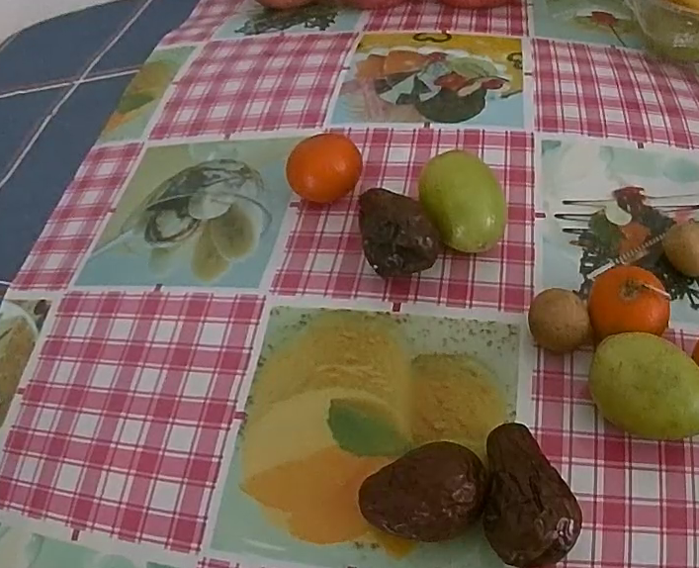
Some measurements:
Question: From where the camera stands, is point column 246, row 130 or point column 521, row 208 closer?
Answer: Point column 521, row 208

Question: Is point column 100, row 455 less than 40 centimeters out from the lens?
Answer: Yes

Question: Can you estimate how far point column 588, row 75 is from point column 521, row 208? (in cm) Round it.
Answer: 13 centimeters

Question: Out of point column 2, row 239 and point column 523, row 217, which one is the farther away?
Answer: Point column 2, row 239

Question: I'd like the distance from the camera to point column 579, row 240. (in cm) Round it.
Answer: 28 centimeters

